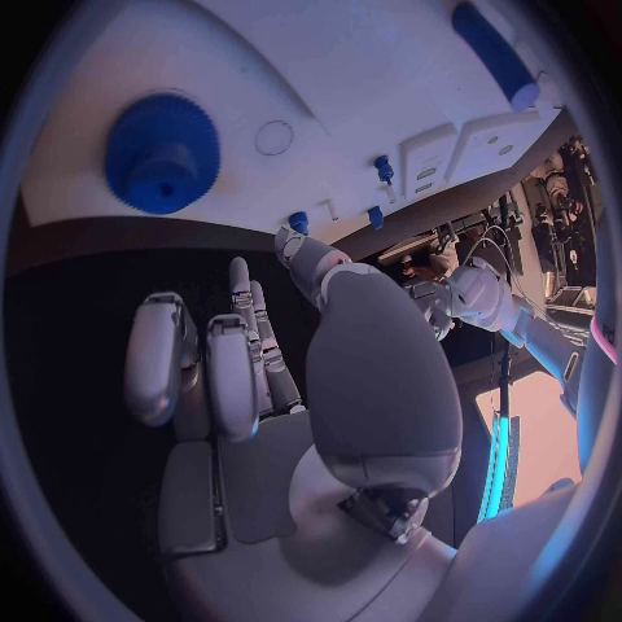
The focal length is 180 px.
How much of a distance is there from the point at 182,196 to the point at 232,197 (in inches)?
2.20

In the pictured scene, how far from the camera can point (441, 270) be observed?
4.596 feet

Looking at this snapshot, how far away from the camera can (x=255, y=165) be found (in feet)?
0.334

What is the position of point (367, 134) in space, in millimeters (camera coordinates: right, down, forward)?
(45, -104, 99)

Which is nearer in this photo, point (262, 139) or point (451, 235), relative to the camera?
point (262, 139)

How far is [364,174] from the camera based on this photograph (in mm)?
151

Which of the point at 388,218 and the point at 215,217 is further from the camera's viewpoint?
the point at 388,218

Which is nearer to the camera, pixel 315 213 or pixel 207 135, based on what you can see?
pixel 207 135

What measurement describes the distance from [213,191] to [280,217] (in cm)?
8.9

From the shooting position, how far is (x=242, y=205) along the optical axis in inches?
5.43

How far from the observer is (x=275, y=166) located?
110 mm

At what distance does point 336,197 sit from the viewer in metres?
0.183

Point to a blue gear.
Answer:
[162,152]

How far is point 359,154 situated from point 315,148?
0.144 feet

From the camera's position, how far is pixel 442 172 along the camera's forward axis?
15.1 centimetres

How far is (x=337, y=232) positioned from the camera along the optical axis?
30.0 centimetres

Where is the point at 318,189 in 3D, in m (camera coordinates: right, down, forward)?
(0.012, -0.096, 0.158)

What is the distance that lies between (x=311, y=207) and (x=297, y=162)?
7.6 cm
